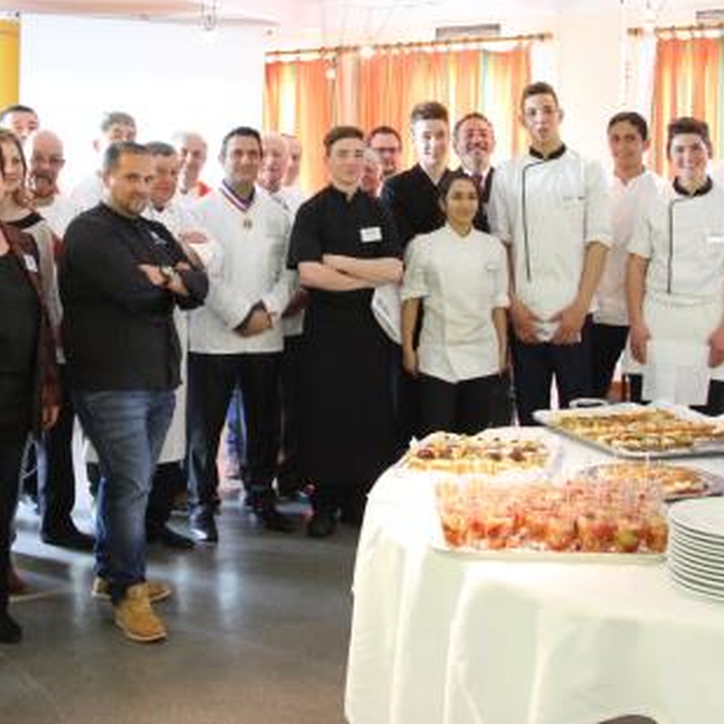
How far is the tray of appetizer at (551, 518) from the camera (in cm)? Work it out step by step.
Edge pixels: (436, 513), (665, 513)
True size ≈ 38.3 cm
Size in the image = 665 − 436 = 229 px
Focal length ≈ 1150 px
Distance = focal length × true size ÷ size in the image = 1150 × 38.3 ÷ 229 = 192.3 cm
